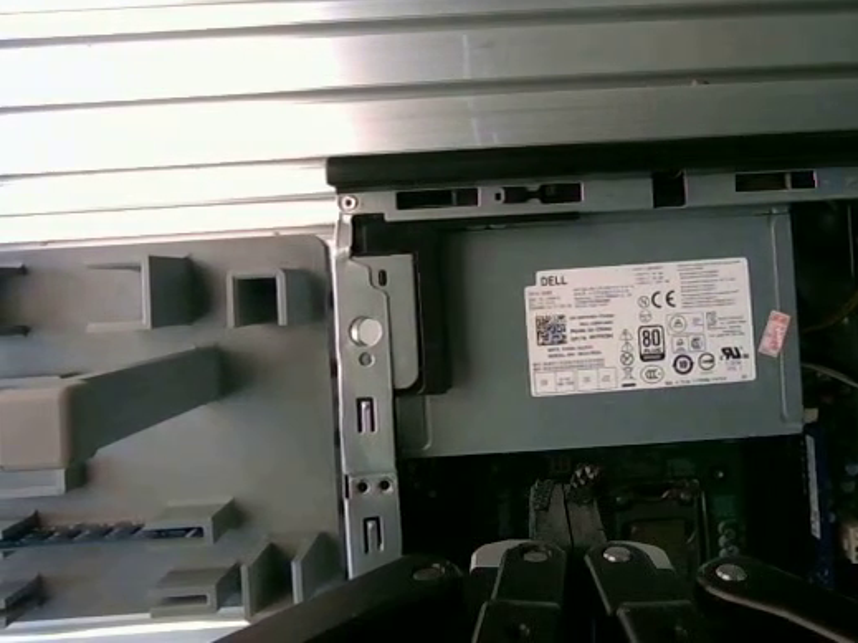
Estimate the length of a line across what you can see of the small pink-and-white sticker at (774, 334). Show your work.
Actual size ≈ 1.5 cm
Edge pixels: (767, 356), (782, 313)
Size in pixels = √((782 - 767)² + (356 - 313)²) = 46 px
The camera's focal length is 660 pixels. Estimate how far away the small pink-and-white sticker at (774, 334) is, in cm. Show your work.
Depth = focal length × actual size / size in pixels = 660 × 1.5 / 46 = 21.5 cm
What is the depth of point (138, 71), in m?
0.38
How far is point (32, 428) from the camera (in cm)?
23.1
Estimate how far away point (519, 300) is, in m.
0.22
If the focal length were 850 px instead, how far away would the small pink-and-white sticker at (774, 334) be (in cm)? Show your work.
Depth = focal length × actual size / size in pixels = 850 × 1.5 / 46 = 27.7 cm
